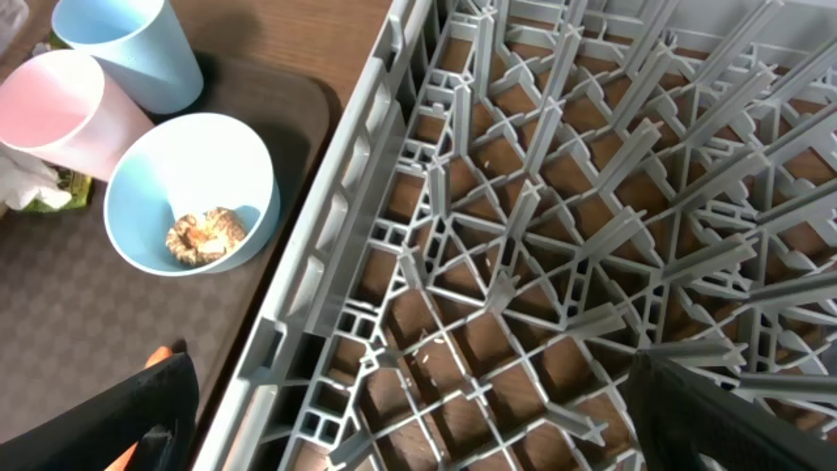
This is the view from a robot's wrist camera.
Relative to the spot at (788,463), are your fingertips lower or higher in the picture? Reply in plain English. The fingertips are higher in the picture.
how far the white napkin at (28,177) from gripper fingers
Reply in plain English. Measured at the fingertips, my distance to the white napkin at (28,177) is 38.7 centimetres.
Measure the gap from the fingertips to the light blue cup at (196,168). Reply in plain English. The light blue cup at (196,168) lies roughly 29.6 centimetres from the fingertips.
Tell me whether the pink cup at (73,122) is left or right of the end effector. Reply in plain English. The pink cup at (73,122) lies to the gripper's left.
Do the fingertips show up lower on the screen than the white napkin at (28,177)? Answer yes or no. Yes.
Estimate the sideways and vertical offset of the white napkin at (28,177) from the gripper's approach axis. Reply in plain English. To center the white napkin at (28,177) on the tool axis, the gripper moves 30.2 centimetres left and 2.5 centimetres down.
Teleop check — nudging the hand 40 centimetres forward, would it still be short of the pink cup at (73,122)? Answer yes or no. no
